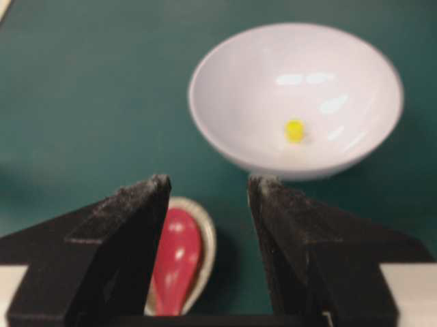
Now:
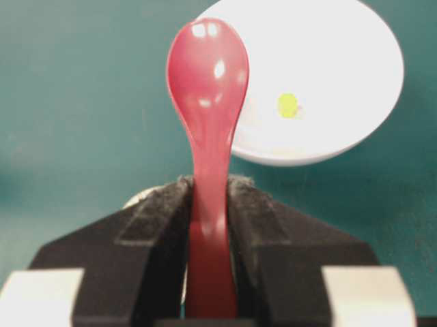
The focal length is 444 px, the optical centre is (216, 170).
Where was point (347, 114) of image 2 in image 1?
[349, 138]
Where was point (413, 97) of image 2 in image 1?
[412, 128]
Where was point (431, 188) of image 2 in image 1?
[431, 209]
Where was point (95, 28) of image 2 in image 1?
[118, 63]
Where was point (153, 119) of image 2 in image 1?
[167, 142]
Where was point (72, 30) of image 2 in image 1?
[97, 63]
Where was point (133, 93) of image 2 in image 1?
[150, 119]
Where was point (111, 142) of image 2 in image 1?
[127, 161]
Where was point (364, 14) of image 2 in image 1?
[365, 48]
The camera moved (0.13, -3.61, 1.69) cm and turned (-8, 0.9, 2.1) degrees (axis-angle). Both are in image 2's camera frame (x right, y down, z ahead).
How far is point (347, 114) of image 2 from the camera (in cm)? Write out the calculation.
Match in image 1: (349, 138)
Lens distortion: small
Without the rotation = (349, 138) rotated by (8, -0.9, -2.1) degrees = (342, 70)
Parallax in y = 70 - 114 = -44 px
Pixels from centre = 70 - 170 = -100 px
Depth = (focal length · move down - pixels from centre · move ahead) / parallax = (444 · (-3.61) - (-100) · 1.69) / (-44) = (-1602.84 - (-169)) / (-44) = -1433.84 / (-44) = 32.6 cm
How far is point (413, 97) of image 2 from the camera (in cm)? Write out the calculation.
Match in image 1: (412, 128)
Lens distortion: small
Without the rotation = (412, 128) rotated by (8, -0.9, -2.1) degrees = (406, 57)
Parallax in y = 57 - 97 = -40 px
Pixels from centre = 57 - 170 = -113 px
Depth = (focal length · move down - pixels from centre · move ahead) / parallax = (444 · (-3.61) - (-113) · 1.69) / (-40) = (-1602.84 - (-190.97)) / (-40) = -1411.87 / (-40) = 35.3 cm
